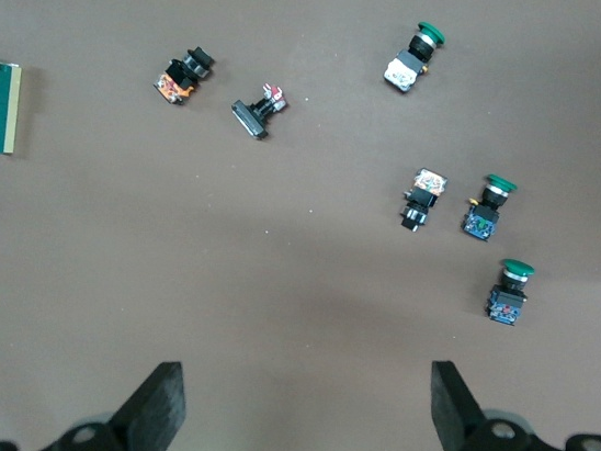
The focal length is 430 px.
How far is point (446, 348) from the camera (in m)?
0.579
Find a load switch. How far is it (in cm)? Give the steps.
Location: (2, 109)
Endpoints: (1, 61), (1, 154)
Apparent span = 154 − 61 = 93 px
True span ≈ 12.4 cm
Distance from the camera = focal length × true span ÷ apparent span = 430 × 12.4 ÷ 93 = 57.3 cm
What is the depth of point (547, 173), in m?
0.534
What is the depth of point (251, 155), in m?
0.571
